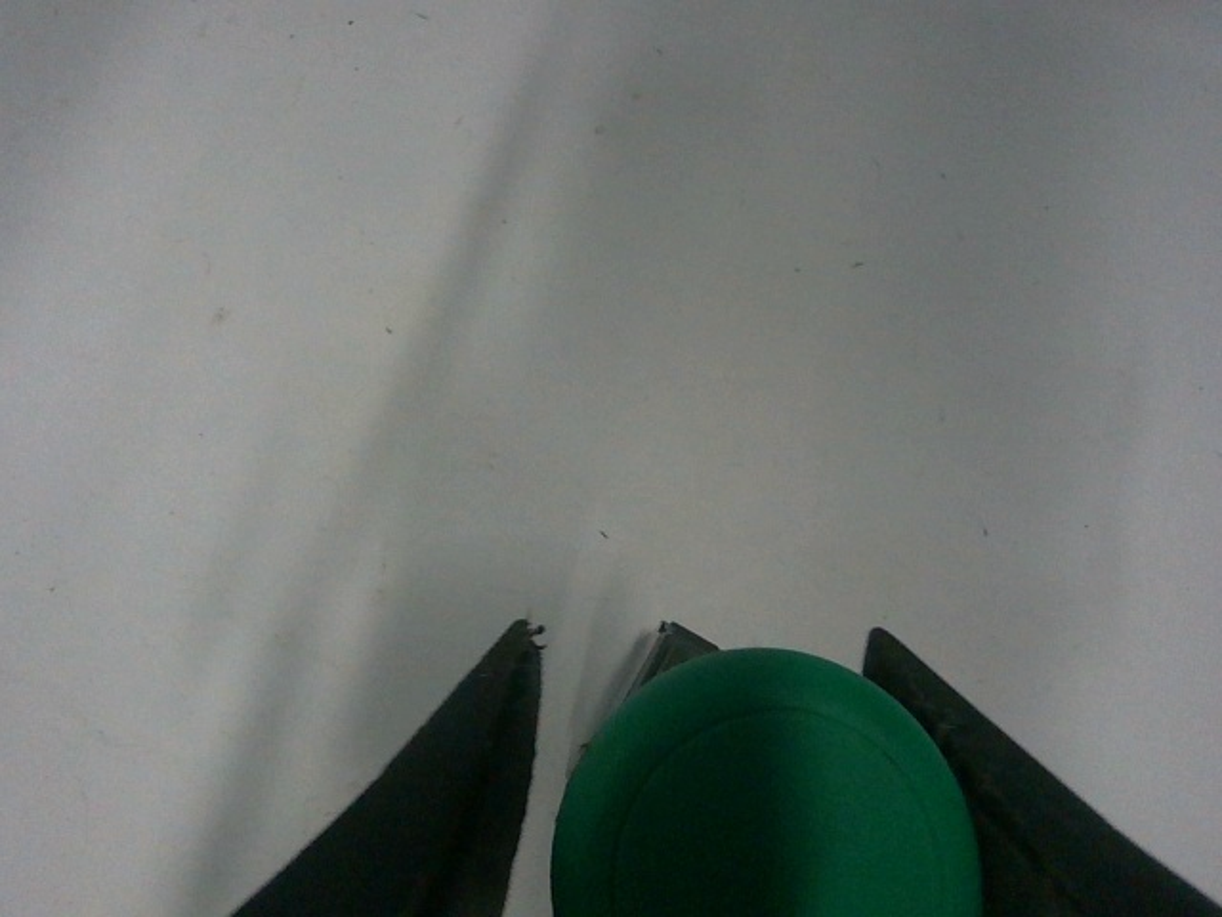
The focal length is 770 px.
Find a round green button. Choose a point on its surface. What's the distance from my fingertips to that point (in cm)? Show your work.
Where the fingertips would meet: pixel (693, 646), depth ≈ 10.1 cm
Round green button: pixel (760, 782), depth ≈ 6.7 cm
Ahead = object depth − fingertip depth = 6.7 − 10.1 = -3.4 cm
Right of the fingertips ≈ 0.3 cm
Down from the fingertips ≈ 0.4 cm
Straight-line distance = √(ahead² + right² + down²) = √((-3.4)² + 0.3² + 0.4²) = 3.4 cm
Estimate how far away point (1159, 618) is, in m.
0.149
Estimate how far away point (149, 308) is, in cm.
15.2
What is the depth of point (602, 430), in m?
0.151
